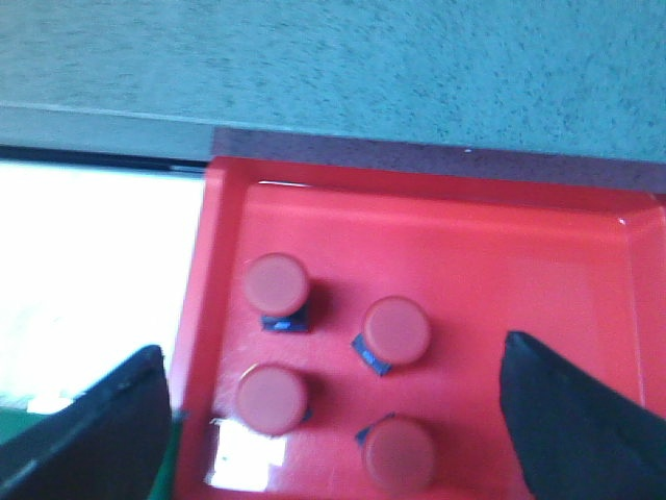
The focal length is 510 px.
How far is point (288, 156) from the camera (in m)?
0.330
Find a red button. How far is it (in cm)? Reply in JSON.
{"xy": [272, 395], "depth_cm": 26.8}
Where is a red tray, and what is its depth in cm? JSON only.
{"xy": [556, 263], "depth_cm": 36.7}
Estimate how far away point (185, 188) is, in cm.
38.7
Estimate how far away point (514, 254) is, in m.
0.369
